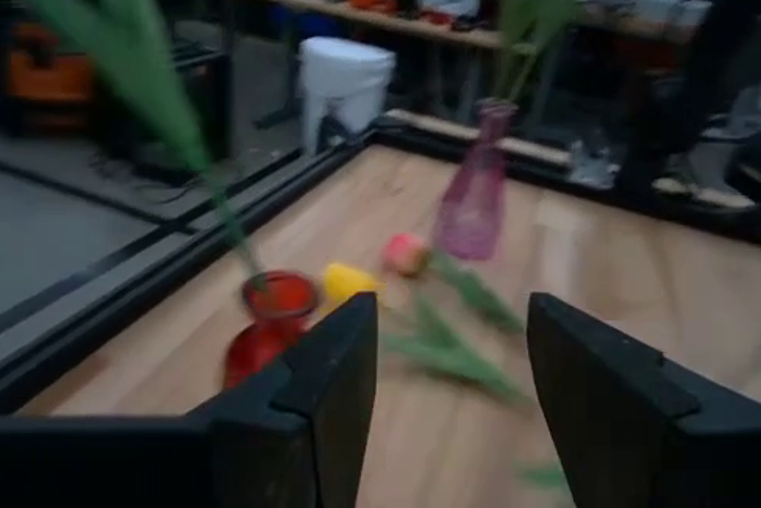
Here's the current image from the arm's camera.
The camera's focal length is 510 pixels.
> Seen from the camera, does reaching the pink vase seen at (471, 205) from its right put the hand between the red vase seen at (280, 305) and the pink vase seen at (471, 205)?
no
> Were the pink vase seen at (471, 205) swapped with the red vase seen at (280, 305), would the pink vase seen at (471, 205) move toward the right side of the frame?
no
